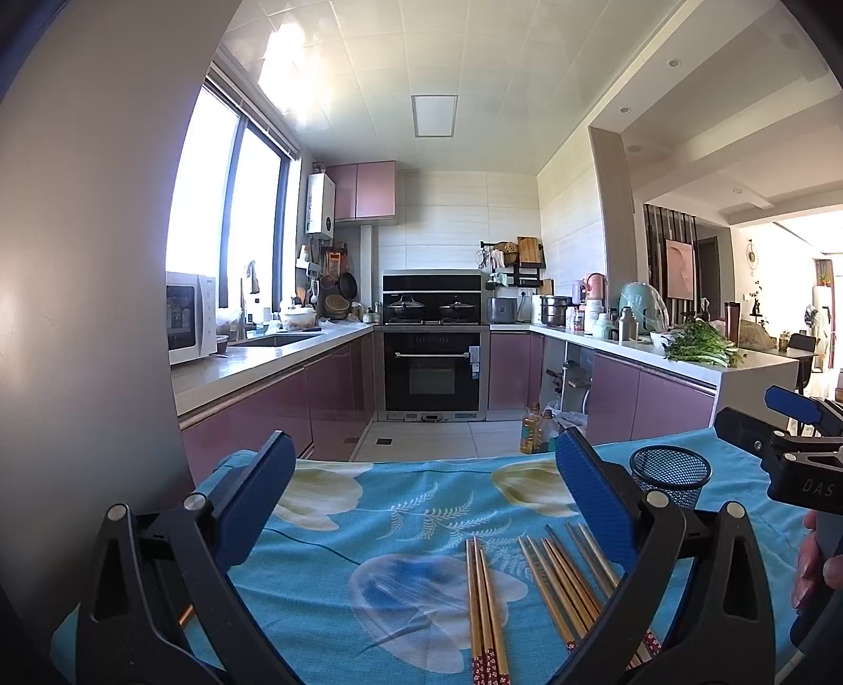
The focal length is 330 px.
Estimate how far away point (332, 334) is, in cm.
171.1
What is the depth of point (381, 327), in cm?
249.5
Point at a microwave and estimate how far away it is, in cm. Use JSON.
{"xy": [191, 293], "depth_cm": 70.2}
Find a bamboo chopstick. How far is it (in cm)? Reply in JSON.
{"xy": [484, 567], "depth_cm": 23.7}
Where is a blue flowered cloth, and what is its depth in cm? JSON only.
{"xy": [352, 576], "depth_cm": 22.3}
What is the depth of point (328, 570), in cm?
22.7
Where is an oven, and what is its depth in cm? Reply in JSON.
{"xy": [431, 372], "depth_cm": 252.4}
